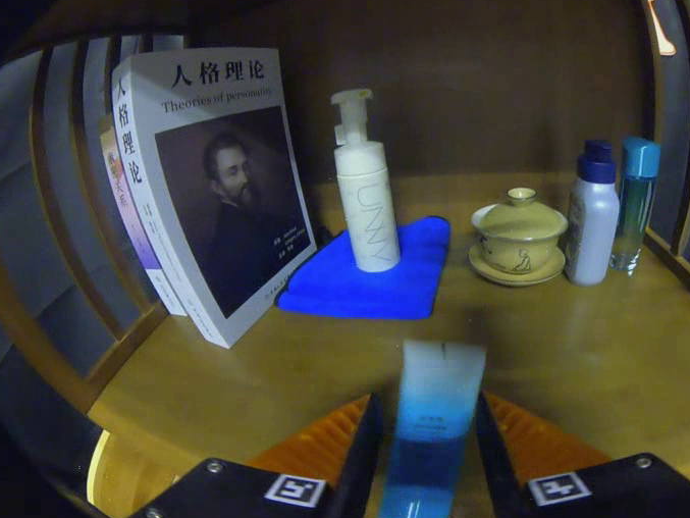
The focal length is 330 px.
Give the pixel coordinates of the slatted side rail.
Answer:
(52, 210)

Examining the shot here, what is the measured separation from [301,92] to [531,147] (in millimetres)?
271

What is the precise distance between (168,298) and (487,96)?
0.411 meters

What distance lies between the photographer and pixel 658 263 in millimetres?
227

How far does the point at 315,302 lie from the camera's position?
285 millimetres

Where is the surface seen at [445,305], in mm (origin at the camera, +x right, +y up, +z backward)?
(82, -44, -263)

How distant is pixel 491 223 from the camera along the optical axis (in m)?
0.251

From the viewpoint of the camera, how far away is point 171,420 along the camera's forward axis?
197mm

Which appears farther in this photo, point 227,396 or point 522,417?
point 227,396

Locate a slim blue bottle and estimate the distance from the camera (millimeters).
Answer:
[636, 203], 202 millimeters

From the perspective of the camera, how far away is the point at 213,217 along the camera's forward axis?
9.82 inches

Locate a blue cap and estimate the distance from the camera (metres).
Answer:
(597, 170), 0.189 metres

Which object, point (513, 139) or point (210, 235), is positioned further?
point (513, 139)

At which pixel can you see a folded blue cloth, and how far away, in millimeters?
(365,281), 286 millimeters

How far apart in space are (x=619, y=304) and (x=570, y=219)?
3.75 inches

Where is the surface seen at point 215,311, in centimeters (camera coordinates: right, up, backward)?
(-10.7, -4.7, -25.5)

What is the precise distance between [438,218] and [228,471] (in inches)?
14.08

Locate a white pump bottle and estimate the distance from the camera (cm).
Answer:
(366, 191), 27.5 cm

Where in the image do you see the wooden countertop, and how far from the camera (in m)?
(599,358), 0.165 m

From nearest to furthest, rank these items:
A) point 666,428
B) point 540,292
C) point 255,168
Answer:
1. point 666,428
2. point 540,292
3. point 255,168

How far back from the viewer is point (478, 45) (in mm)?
258

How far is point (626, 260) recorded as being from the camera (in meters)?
0.231

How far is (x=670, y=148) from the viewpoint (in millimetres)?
195
